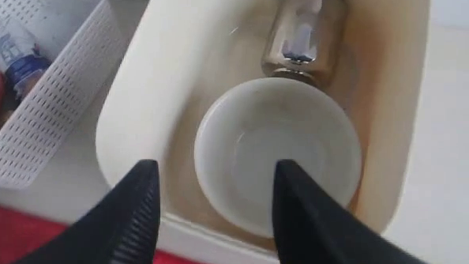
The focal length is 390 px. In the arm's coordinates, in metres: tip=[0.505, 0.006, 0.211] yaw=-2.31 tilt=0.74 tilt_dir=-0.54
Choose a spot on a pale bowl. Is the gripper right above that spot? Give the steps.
Pale bowl: pixel (262, 136)
Where the gripper would land: (258, 216)
Offset right in the image ≈ 0.005 m
Offset up in the image ≈ 0.068 m
Image right, in the arm's axes = (cos(yaw), sin(yaw)) = (cos(-2.31), sin(-2.31)) = (-0.674, -0.739)
Image up, in the arm's axes = (-sin(yaw), cos(yaw)) = (0.739, -0.674)
Move = offset right · image right + offset up · image up = 0.005 · (-0.674, -0.739) + 0.068 · (0.739, -0.674) = (0.047, -0.050) m
Goal = tip + move = (0.505, 0.006) + (0.047, -0.050) = (0.552, -0.044) m
Length of the move = √(0.047² + (-0.050)²) = 0.069 m
Lined up (within 0.02 m)? 0.069 ≥ 0.02, so no
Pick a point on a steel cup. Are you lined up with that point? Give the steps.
Steel cup: pixel (305, 32)
Where the gripper would land: (258, 216)
Offset right in the image ≈ 0.047 m
Offset up in the image ≈ 0.151 m
Image right, in the arm's axes = (cos(yaw), sin(yaw)) = (cos(-2.31), sin(-2.31)) = (-0.674, -0.739)
Image up, in the arm's axes = (-sin(yaw), cos(yaw)) = (0.739, -0.674)
Move = offset right · image right + offset up · image up = 0.047 · (-0.674, -0.739) + 0.151 · (0.739, -0.674) = (0.080, -0.137) m
Goal = tip + move = (0.505, 0.006) + (0.080, -0.137) = (0.585, -0.131) m
Length of the move = √(0.080² + (-0.137)²) = 0.159 m
Lined up (within 0.02 m)? 0.159 ≥ 0.02, so no
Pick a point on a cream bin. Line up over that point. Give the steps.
Cream bin: pixel (141, 72)
Where the gripper would land: (258, 216)
Offset right in the image ≈ -0.074 m
Offset up in the image ≈ 0.091 m
Image right, in the arm's axes = (cos(yaw), sin(yaw)) = (cos(-2.31), sin(-2.31)) = (-0.674, -0.739)
Image up, in the arm's axes = (-sin(yaw), cos(yaw)) = (0.739, -0.674)
Move = offset right · image right + offset up · image up = -0.074 · (-0.674, -0.739) + 0.091 · (0.739, -0.674) = (0.117, -0.007) m
Goal = tip + move = (0.505, 0.006) + (0.117, -0.007) = (0.622, -0.001) m
Length of the move = √(0.117² + (-0.007)²) = 0.117 m
Lined up to begin with (within 0.02 m)? 0.117 ≥ 0.02, so no
